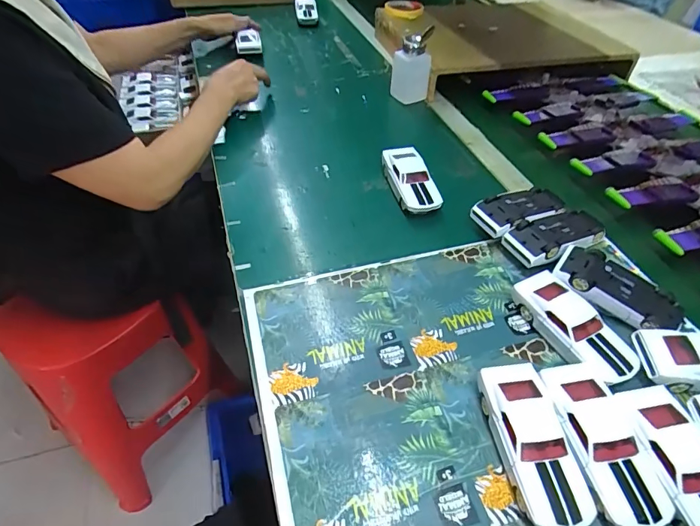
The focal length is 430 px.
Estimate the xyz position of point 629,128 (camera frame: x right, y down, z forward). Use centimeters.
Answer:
(44.9, -21.6, 69.2)

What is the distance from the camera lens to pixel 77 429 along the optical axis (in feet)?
2.72

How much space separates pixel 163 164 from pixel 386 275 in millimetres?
320

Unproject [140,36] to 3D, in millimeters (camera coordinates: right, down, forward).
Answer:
(-394, -425, 809)

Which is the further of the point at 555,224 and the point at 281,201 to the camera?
the point at 281,201

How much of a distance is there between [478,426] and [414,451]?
6.3 cm

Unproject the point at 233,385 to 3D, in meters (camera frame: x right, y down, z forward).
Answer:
(-0.289, 0.306, 1.073)

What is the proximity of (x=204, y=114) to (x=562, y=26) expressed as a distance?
95.4 centimetres

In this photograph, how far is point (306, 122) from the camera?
0.82 metres

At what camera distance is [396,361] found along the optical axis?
426mm

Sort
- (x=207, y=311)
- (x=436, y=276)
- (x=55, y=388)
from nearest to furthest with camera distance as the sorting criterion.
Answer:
1. (x=436, y=276)
2. (x=55, y=388)
3. (x=207, y=311)

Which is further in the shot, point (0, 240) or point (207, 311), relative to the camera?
point (207, 311)

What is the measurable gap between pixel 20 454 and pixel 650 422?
1338 mm

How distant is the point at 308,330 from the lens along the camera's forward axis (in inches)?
17.89

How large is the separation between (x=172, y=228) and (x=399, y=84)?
482mm

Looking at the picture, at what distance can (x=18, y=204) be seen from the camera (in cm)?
55.7

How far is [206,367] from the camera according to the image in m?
1.03

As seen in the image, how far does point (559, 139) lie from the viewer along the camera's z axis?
67.2cm

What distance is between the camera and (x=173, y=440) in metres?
1.15

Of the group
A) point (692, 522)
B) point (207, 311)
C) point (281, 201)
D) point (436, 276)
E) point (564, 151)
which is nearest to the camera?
point (692, 522)

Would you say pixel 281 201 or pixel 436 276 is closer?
pixel 436 276

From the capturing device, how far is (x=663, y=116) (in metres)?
0.72

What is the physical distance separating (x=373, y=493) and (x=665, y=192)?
1.785 feet
